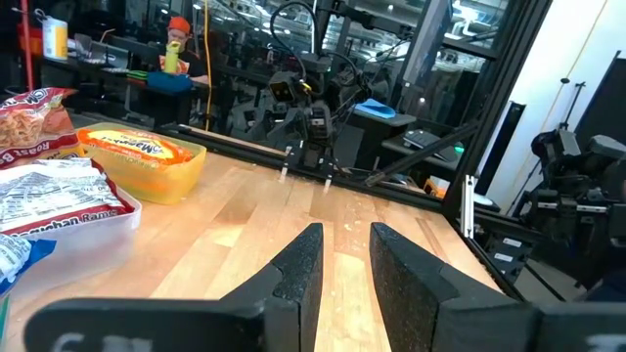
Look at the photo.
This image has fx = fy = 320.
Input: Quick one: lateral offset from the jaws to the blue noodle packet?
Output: left: 20.3 cm
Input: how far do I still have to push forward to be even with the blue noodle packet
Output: 8.0 cm
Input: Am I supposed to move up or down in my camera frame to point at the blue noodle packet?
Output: down
